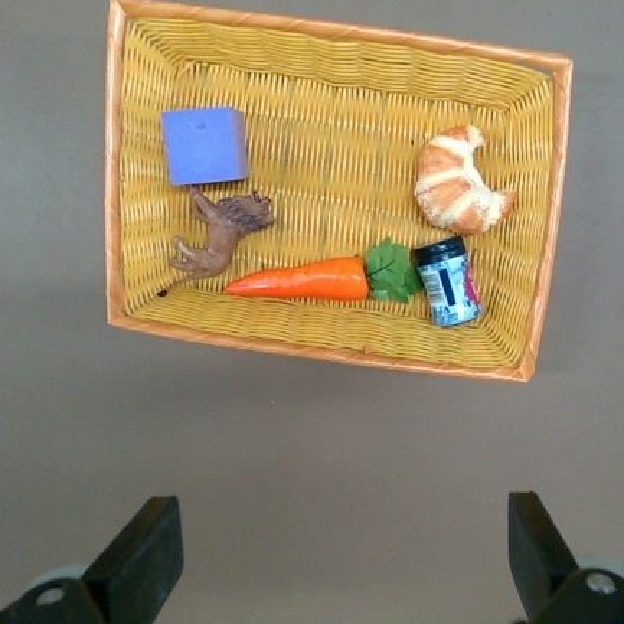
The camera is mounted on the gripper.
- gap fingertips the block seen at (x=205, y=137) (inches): 16
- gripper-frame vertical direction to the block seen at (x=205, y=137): up
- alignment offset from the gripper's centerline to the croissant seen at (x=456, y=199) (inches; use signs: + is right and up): (3, 4)
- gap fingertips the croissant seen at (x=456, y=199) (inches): 15
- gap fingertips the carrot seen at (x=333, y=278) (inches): 14
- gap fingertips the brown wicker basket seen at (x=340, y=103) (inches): 17
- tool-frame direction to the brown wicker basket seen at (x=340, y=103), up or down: up
